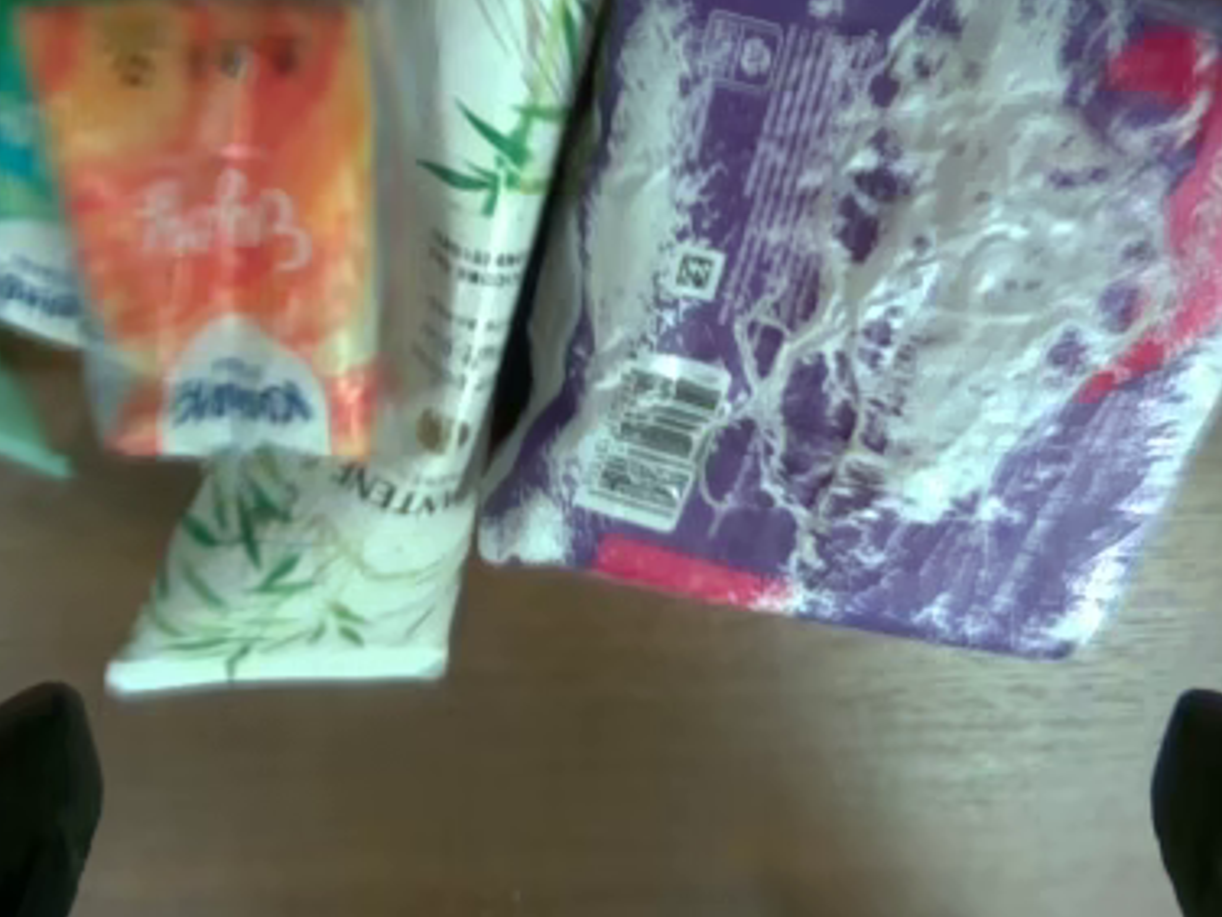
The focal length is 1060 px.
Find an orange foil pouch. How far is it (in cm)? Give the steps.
Pixel: (203, 92)
Endpoints: (71, 231), (373, 224)
Size in pixels = sqrt((373 - 71)**2 + (231 - 224)**2) = 302 px
Actual size ~ 4.6 cm
Depth = focal length * actual size / size in pixels = 1060 * 4.6 / 302 = 16.1 cm
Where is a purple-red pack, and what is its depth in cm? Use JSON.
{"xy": [953, 173], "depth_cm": 16.2}
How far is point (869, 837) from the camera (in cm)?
28.5
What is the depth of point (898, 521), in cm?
18.1
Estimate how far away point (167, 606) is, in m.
0.206
